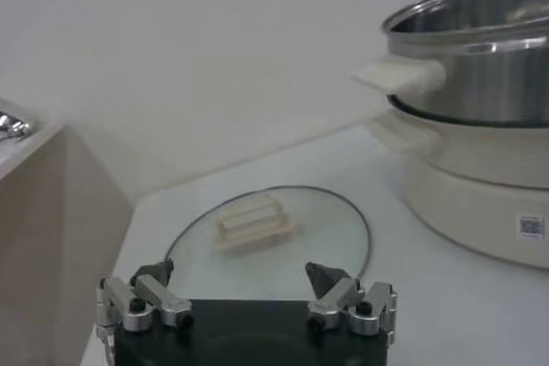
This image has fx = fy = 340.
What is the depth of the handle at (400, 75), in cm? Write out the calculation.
True span ≈ 8.0 cm
Edges: (354, 75), (445, 75)
Span in pixels = 445 - 354 = 91 px
Depth = focal length · true span / span in pixels = 340 · 8.0 / 91 = 29.9 cm
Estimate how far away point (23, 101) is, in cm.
63.3
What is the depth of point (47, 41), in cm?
58.9
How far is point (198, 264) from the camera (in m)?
0.475
